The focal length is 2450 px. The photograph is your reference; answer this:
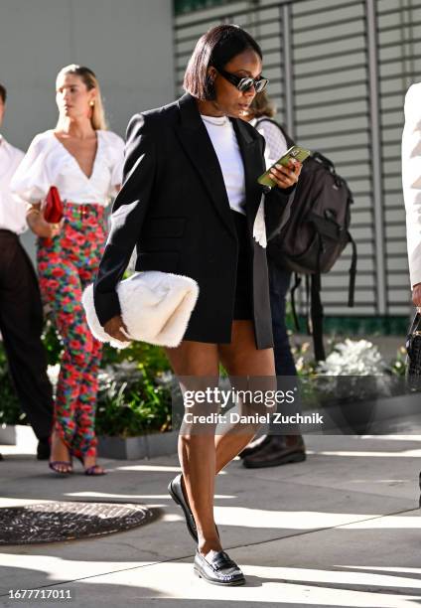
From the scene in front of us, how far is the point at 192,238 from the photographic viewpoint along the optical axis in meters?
8.59

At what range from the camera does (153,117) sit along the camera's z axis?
8734 millimetres

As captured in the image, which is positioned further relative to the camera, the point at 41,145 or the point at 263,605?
the point at 41,145

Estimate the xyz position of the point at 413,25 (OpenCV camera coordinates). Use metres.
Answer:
(2.05, -2.82, 24.81)

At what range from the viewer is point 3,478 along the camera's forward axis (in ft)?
43.8

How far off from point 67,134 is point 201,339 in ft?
17.4

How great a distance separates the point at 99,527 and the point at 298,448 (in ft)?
10.0

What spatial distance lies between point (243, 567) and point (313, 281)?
445cm

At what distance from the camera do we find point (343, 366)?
1697 centimetres

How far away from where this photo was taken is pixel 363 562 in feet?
29.5

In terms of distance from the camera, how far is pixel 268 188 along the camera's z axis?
8.94 metres

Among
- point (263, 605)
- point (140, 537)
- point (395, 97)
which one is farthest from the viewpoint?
point (395, 97)

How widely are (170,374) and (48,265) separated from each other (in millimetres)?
2717

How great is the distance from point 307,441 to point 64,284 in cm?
227

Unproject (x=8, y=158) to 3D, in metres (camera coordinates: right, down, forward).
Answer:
(-1.19, -0.85, 14.41)

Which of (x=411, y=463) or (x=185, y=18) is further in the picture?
(x=185, y=18)

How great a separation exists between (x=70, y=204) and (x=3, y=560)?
410cm

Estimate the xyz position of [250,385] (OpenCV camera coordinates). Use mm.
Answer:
(146, 298, 8914)

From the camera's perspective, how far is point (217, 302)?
8617 millimetres

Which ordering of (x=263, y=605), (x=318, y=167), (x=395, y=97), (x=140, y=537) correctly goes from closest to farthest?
(x=263, y=605) < (x=140, y=537) < (x=318, y=167) < (x=395, y=97)

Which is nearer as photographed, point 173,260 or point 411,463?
point 173,260

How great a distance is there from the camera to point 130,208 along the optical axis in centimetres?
859

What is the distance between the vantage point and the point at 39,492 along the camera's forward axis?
40.7 feet
